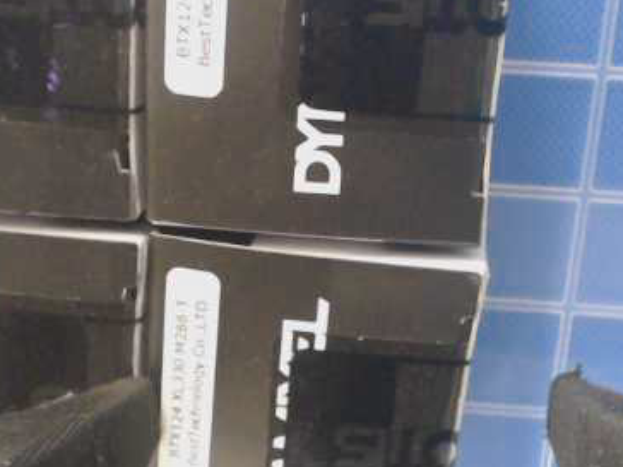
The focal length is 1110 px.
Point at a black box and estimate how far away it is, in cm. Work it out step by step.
Location: (322, 94)
Opposite edges: (149, 100), (493, 100)
Span in pixels = 493 - 149 = 344 px
Physical span: about 4.5 cm
Distance = focal length * physical span / span in pixels = 1110 * 4.5 / 344 = 14.5 cm
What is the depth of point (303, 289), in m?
0.156
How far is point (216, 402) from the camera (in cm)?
16.4
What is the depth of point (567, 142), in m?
0.198
